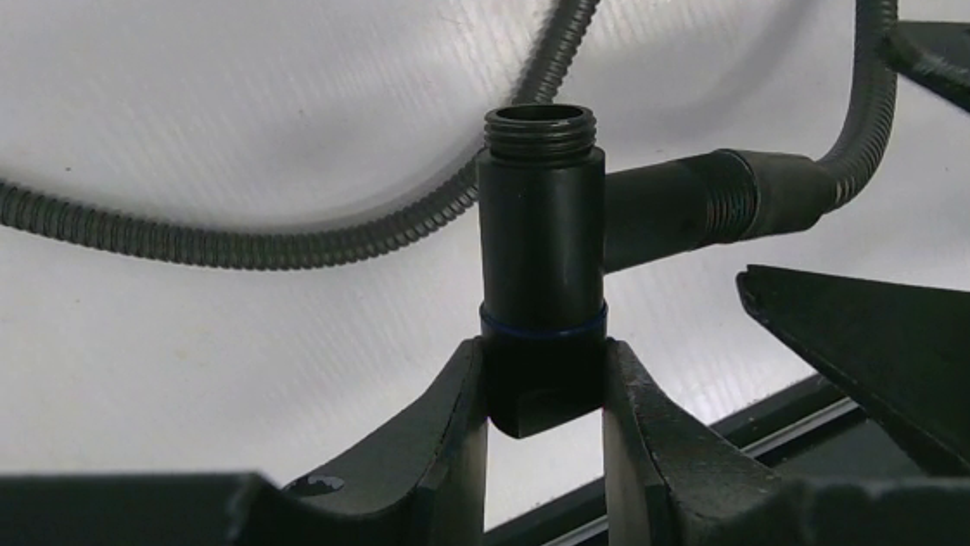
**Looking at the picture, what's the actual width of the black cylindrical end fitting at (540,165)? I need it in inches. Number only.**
0.8

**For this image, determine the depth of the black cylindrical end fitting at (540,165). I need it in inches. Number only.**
4.4

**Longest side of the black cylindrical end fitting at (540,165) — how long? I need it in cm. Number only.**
6.0

